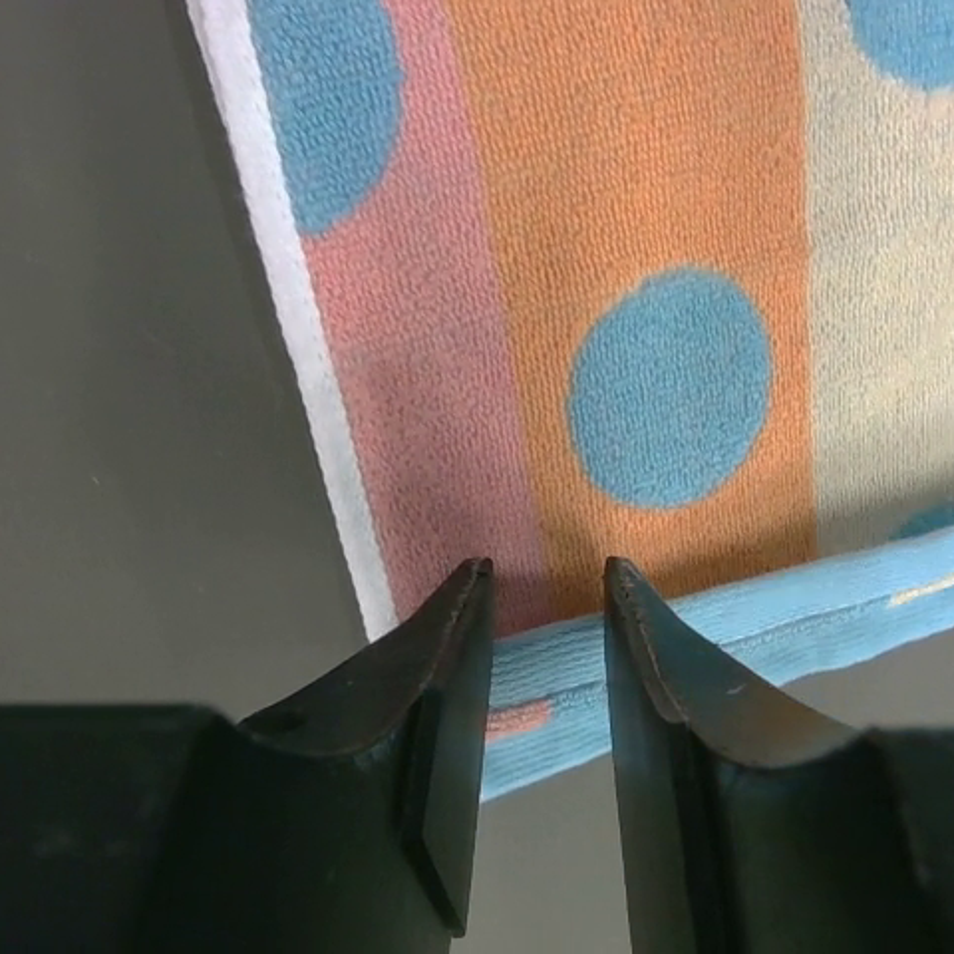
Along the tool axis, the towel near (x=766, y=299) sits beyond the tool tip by 4.3 cm.
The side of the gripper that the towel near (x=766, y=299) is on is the right.
